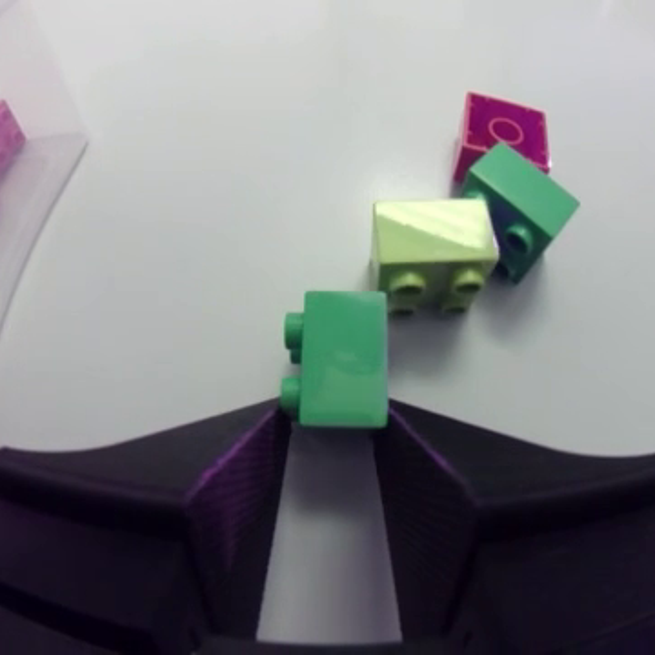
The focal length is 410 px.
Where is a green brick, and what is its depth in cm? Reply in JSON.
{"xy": [333, 397], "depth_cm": 8.4}
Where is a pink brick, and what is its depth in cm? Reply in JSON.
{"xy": [503, 120], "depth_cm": 13.1}
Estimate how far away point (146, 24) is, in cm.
21.8
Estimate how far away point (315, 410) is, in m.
0.083
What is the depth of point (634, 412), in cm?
10.8
